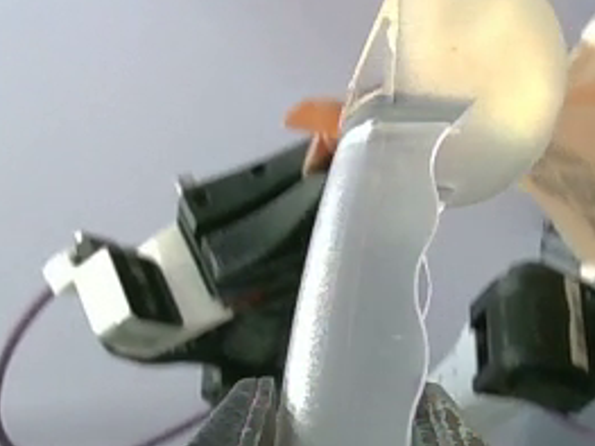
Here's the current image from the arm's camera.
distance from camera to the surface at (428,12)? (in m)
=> 0.186 m.
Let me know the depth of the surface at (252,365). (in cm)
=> 53.0 cm.
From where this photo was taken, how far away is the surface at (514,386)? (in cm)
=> 54.5 cm.
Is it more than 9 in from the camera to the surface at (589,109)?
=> Yes.
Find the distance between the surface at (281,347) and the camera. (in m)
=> 0.508 m.
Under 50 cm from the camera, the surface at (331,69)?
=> No.
